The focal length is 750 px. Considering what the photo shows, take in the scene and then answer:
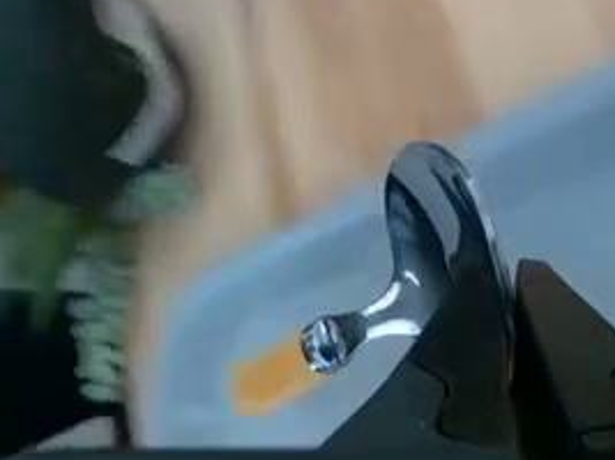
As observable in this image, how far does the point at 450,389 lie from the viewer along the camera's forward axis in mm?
68

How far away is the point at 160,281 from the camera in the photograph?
1.116 ft

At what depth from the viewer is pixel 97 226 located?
32.9 cm

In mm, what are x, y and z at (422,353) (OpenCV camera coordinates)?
(12, 12, 76)

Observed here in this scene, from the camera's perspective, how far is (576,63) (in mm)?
186

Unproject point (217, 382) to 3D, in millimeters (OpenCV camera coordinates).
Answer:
(-33, 58, 297)

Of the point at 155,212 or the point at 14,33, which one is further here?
the point at 155,212

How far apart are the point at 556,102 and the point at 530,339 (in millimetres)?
125

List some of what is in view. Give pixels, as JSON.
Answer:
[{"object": "silver bowl", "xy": [429, 203]}]

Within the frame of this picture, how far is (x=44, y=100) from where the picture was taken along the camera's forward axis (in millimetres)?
274

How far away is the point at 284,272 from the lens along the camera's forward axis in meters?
0.251

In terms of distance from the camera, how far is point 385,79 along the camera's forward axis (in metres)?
0.238

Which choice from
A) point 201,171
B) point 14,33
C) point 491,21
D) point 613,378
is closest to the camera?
point 613,378

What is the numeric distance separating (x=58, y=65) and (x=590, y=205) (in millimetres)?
188

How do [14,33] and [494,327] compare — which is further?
[14,33]

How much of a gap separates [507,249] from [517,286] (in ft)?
0.373

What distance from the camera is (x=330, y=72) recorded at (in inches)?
10.16

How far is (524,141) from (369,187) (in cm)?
4.9
